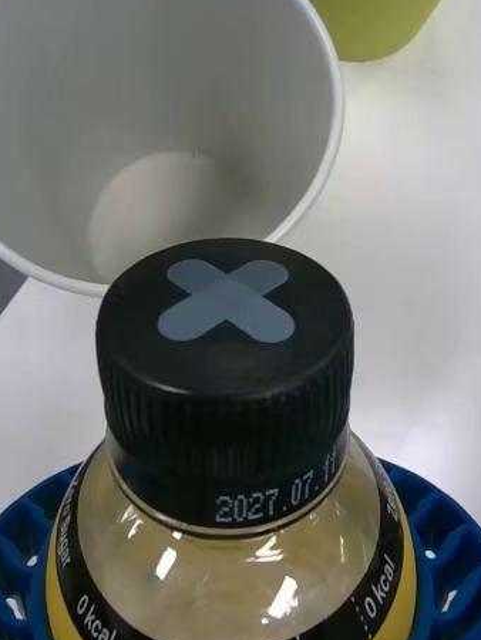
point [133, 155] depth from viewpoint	489 mm
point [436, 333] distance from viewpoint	490 mm
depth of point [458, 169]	515 mm
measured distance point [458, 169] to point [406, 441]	254 mm
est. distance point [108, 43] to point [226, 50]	78 mm
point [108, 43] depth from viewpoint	356 mm
